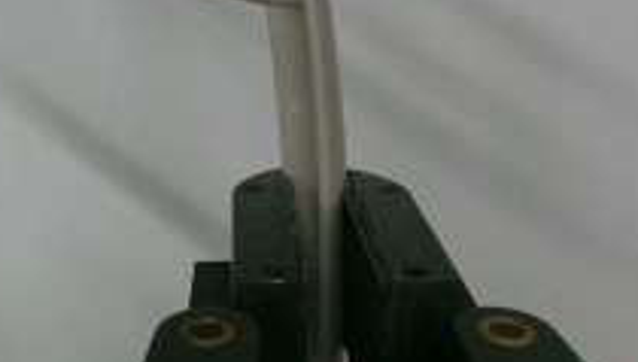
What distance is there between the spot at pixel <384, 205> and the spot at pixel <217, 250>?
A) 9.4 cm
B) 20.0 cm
A
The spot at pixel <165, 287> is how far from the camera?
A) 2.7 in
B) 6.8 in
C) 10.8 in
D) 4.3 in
B
